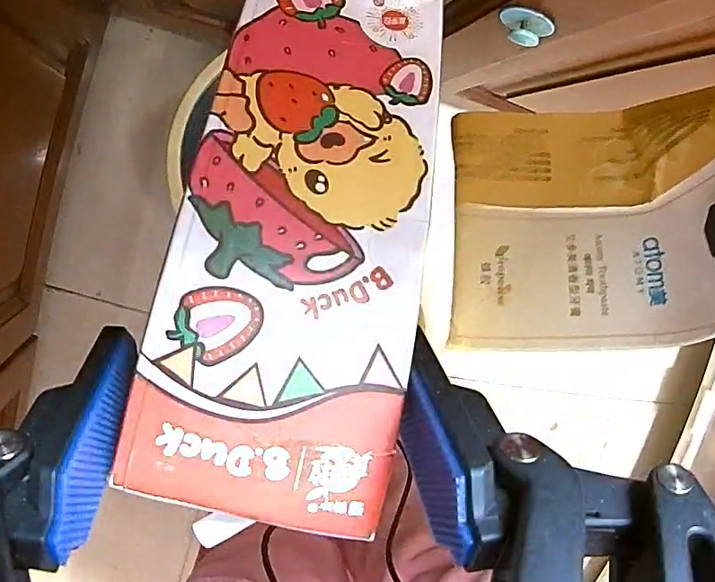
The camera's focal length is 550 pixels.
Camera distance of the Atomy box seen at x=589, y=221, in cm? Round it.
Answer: Approx. 17 cm.
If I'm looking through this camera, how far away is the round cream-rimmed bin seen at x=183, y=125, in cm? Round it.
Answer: Approx. 44 cm.
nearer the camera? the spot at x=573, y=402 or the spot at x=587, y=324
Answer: The spot at x=587, y=324.
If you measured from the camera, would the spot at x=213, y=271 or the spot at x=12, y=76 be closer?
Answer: The spot at x=213, y=271.
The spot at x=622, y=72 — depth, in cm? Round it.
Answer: Approx. 40 cm.
